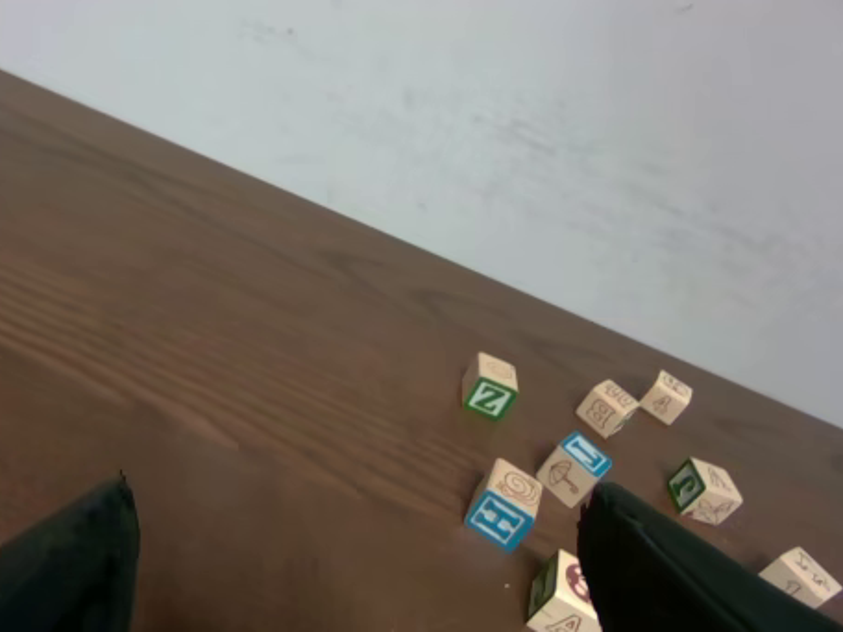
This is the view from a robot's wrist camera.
Tell me how much farther the gripper must advance to line up with the smooth cream cube at pixel (x=794, y=573). Reply in plain English.

The remaining forward travel before the fingers are even with the smooth cream cube at pixel (x=794, y=573) is 18.3 cm.

From the jaws, how far left or right is the smooth cream cube at pixel (x=794, y=573)? Reply in plain English.

The side offset from the fingertips to the smooth cream cube at pixel (x=794, y=573) works out to 26.6 cm right.

In the gripper frame, how far must I translate up or down so I'm aligned with the smooth cream cube at pixel (x=794, y=573)? Reply in plain English.

In the gripper frame, the smooth cream cube at pixel (x=794, y=573)'s up/down displacement from the approach line is 23.8 cm down.

